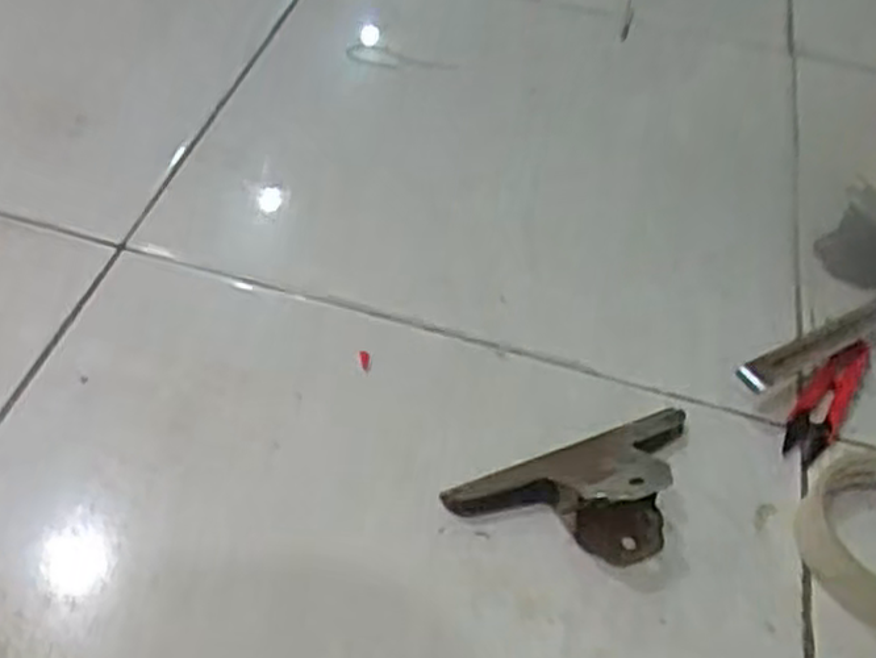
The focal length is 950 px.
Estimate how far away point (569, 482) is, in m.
0.437
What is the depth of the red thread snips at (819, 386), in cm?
51.6
